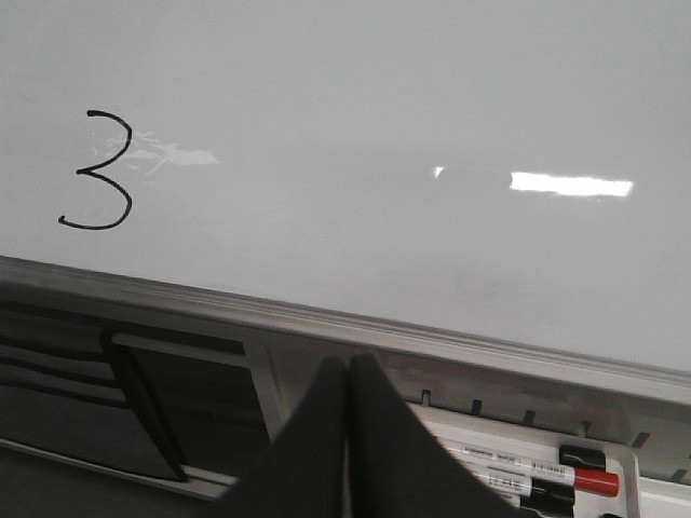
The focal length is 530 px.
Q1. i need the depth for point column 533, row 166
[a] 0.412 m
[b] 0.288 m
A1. b

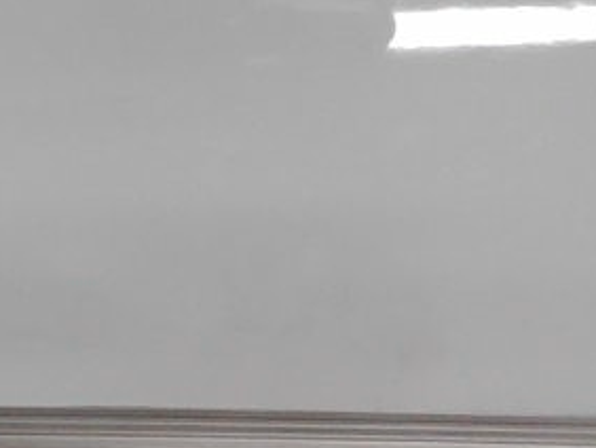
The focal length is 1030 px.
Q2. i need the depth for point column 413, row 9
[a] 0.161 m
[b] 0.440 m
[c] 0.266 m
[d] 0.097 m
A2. c

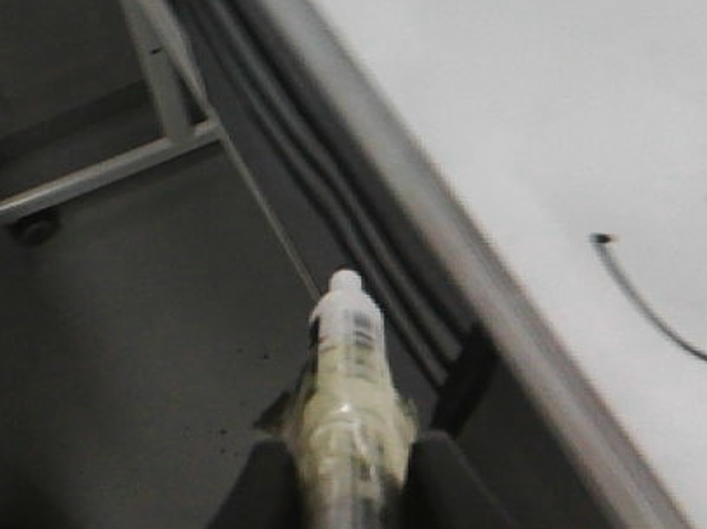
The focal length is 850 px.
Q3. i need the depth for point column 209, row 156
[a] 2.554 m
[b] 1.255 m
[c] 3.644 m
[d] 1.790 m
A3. b

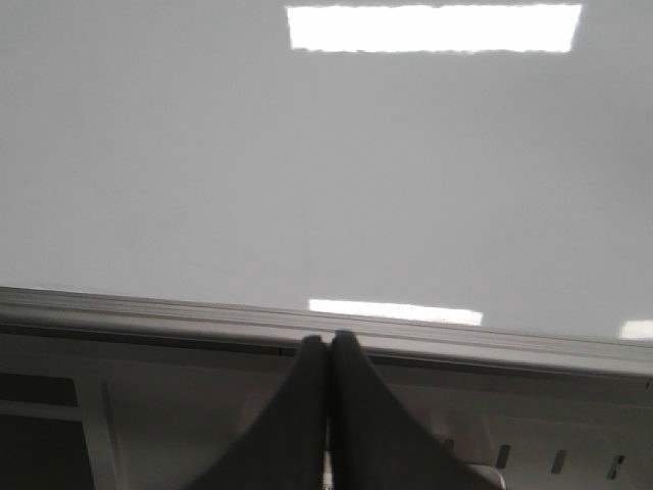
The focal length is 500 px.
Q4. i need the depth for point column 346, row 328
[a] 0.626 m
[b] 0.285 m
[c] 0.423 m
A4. b

